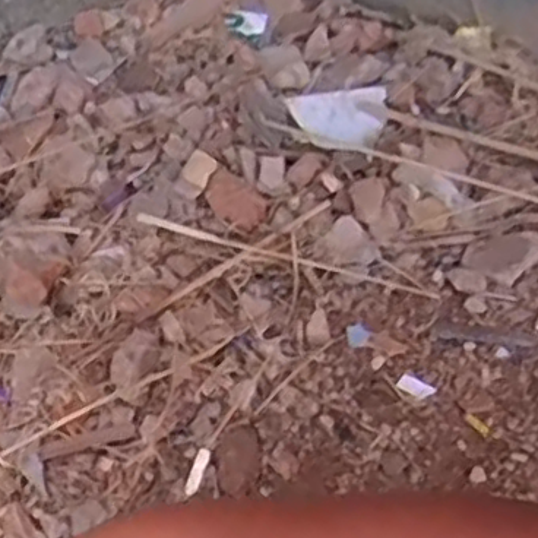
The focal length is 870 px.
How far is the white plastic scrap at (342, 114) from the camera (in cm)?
134.5
